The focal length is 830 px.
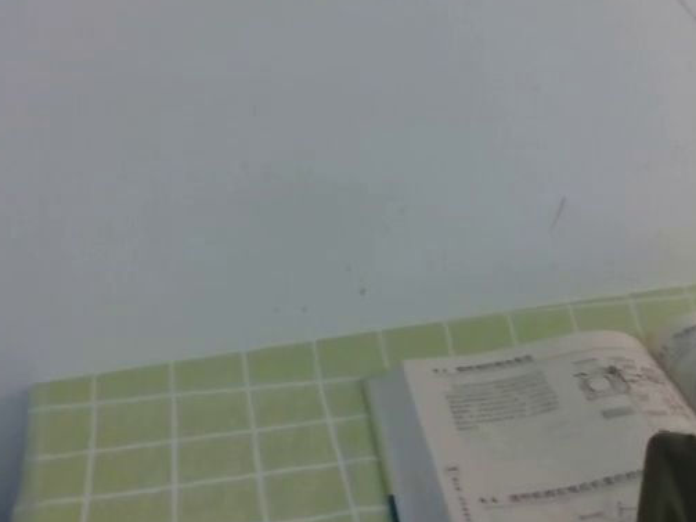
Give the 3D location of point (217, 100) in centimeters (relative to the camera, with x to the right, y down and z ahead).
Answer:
(-7.8, -9.6, 50.8)

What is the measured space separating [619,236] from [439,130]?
18.3 cm

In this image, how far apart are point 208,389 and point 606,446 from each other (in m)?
0.267

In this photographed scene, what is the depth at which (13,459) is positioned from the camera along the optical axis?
609mm

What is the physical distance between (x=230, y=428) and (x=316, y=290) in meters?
0.117

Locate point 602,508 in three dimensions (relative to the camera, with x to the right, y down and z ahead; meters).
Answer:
(0.139, 0.135, 0.450)

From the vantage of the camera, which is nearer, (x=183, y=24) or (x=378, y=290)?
(x=183, y=24)

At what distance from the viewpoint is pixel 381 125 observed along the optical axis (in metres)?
0.544

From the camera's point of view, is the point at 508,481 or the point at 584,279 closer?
the point at 508,481

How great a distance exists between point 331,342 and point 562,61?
0.843 ft

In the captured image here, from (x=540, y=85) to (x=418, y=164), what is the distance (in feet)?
0.312

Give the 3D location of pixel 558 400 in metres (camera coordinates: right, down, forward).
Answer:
(0.137, 0.091, 0.537)

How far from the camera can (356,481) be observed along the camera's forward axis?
1.646 ft

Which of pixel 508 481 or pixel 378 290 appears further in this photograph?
pixel 378 290

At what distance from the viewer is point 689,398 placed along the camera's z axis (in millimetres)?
548

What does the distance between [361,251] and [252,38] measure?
171 millimetres

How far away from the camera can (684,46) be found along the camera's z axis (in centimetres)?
56.5

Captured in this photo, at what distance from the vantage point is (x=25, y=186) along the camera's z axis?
509 mm

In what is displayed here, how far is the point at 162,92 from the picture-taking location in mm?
498

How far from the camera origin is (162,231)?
54.7 cm

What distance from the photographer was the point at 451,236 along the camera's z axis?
0.604 meters
